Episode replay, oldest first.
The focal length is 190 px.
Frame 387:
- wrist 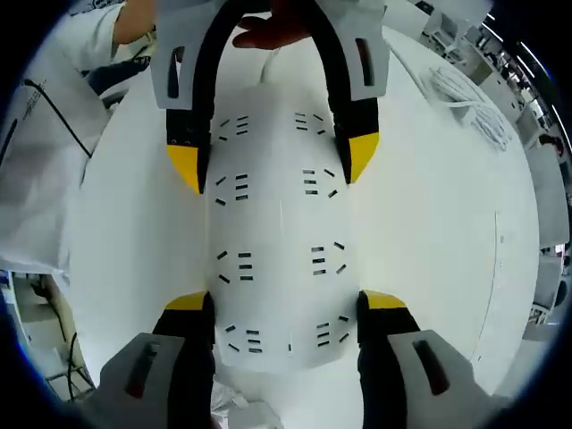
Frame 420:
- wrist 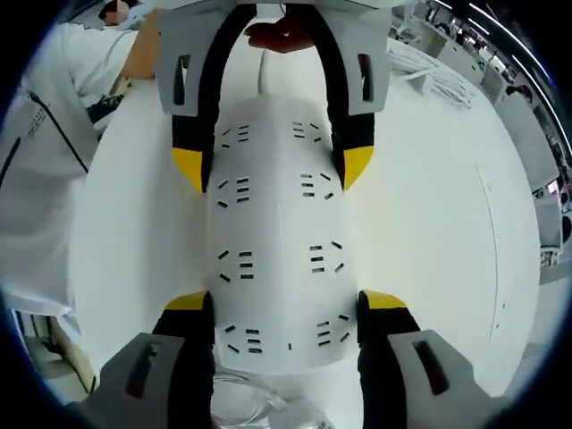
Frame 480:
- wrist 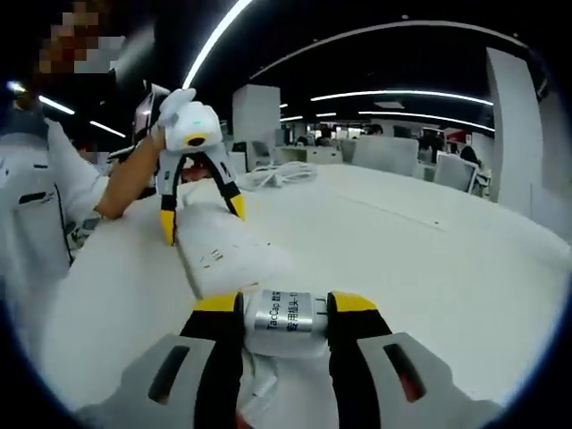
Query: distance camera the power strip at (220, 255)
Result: roughly 157 mm
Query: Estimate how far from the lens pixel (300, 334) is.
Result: roughly 81 mm
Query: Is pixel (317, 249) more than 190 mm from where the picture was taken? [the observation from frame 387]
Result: no
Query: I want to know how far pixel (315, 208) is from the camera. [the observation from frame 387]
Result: roughly 109 mm
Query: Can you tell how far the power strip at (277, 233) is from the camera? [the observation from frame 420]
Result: roughly 104 mm
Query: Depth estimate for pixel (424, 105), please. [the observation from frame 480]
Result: roughly 3230 mm
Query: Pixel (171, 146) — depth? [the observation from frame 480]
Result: roughly 194 mm
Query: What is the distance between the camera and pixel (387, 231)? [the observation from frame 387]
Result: roughly 131 mm
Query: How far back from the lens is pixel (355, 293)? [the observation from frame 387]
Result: roughly 104 mm
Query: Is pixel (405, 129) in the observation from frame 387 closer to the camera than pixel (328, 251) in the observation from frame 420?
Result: no
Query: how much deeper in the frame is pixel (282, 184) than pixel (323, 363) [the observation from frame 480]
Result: roughly 458 mm
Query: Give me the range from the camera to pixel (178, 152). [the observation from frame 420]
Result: roughly 96 mm
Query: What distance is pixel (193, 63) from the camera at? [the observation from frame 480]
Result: roughly 2387 mm
